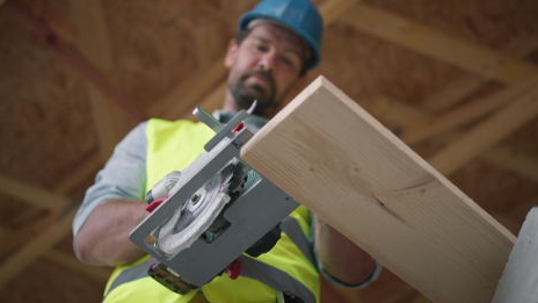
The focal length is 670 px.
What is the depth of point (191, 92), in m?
3.223
